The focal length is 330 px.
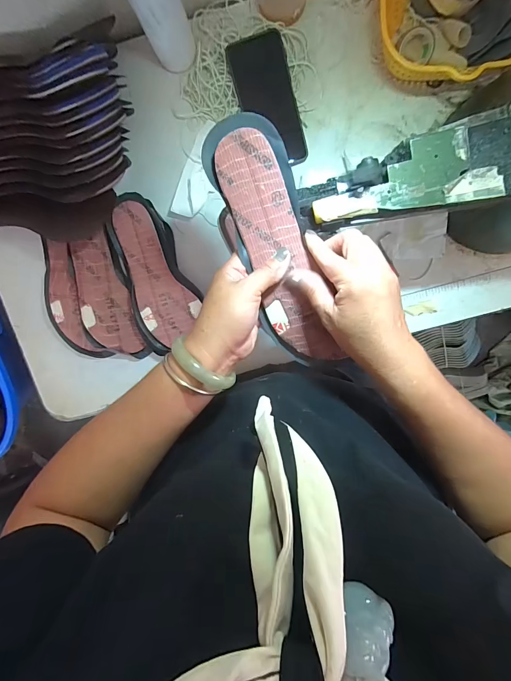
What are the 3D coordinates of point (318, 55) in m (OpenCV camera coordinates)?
(0.090, -0.406, 0.465)

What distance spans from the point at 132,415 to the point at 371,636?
234mm

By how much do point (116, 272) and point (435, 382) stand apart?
46.4cm

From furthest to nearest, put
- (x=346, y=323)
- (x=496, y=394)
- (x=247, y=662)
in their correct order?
(x=496, y=394)
(x=346, y=323)
(x=247, y=662)

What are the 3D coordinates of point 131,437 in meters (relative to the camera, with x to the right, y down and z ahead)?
(-0.110, 0.086, 0.290)

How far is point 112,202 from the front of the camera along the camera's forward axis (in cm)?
47.9

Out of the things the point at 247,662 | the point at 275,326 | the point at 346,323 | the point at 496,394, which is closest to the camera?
the point at 247,662

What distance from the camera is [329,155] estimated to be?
0.487m

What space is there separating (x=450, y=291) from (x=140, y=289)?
48.5 centimetres

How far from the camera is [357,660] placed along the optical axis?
131mm

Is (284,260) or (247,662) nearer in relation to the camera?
(247,662)

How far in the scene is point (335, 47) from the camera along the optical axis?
0.466 meters

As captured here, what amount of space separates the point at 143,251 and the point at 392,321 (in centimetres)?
37.4

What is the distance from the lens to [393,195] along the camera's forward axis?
12.88 inches

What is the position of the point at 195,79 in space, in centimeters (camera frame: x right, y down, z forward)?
(-8.5, -37.2, 46.5)

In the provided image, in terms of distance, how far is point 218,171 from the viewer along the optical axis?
0.990ft

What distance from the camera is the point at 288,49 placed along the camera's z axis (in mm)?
455

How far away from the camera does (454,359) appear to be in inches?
45.99

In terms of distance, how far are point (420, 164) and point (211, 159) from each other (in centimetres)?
20.3

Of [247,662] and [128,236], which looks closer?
[247,662]

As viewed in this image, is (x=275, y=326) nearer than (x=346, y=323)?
No

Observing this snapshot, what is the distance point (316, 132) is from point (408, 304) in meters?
0.297

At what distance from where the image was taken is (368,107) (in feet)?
1.578
